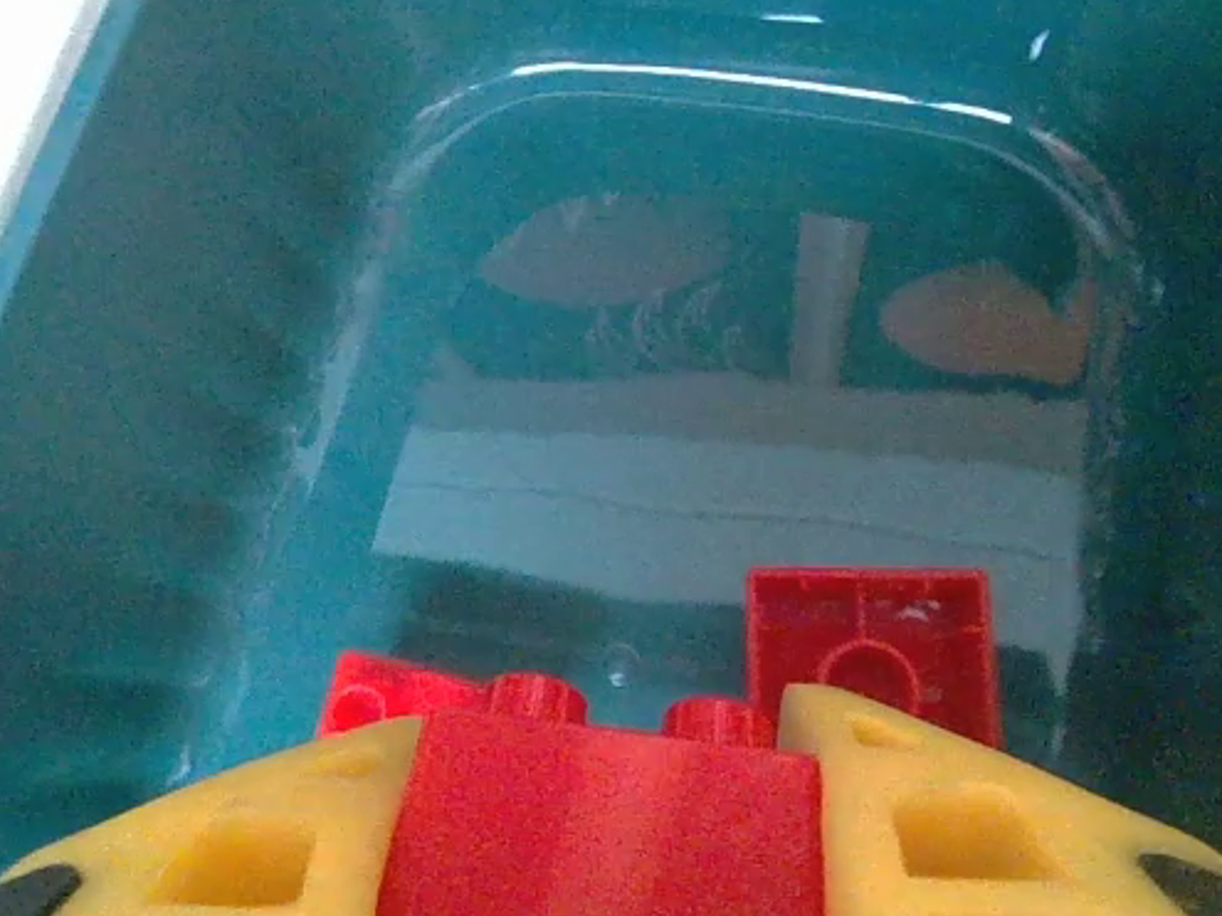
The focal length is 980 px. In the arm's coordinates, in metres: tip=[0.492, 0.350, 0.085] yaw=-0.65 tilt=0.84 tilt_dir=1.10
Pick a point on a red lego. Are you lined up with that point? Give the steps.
Red lego: at (598, 865)
Going straight down, the gripper lands at: (593, 762)
Error right in the image ≈ 0.006 m
Error up in the image ≈ -0.006 m
Image right, in the arm's axes = (cos(yaw), sin(yaw)) = (cos(-0.65), sin(-0.65)) = (0.796, -0.605)
Image up, in the arm's axes = (-sin(yaw), cos(yaw)) = (0.605, 0.796)
Move = error right * image right + error up * image up = 0.006 * (0.796, -0.605) + (-0.006) * (0.605, 0.796) = (0.001, -0.008) m
Target = tip + move = (0.492, 0.350) + (0.001, -0.008) = (0.493, 0.342) m
Length of the move = sqrt(0.001^2 + (-0.008)^2) = 0.008 m
Lined up (within 0.02 m)? 0.008 < 0.02, so yes
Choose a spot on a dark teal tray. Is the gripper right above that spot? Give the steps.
Dark teal tray: at (156, 295)
Going straight down, the gripper lands at: (593, 762)
Error right in the image ≈ -0.069 m
Error up in the image ≈ 0.067 m
Image right, in the arm's axes = (cos(yaw), sin(yaw)) = (cos(-0.65), sin(-0.65)) = (0.796, -0.605)
Image up, in the arm's axes = (-sin(yaw), cos(yaw)) = (0.605, 0.796)
Move = error right * image right + error up * image up = -0.069 * (0.796, -0.605) + 0.067 * (0.605, 0.796) = (-0.014, 0.095) m
Target = tip + move = (0.492, 0.350) + (-0.014, 0.095) = (0.478, 0.445) m
Length of the move = sqrt((-0.014)^2 + 0.095^2) = 0.096 m
Lined up (within 0.02 m)? 0.096 >= 0.02, so no
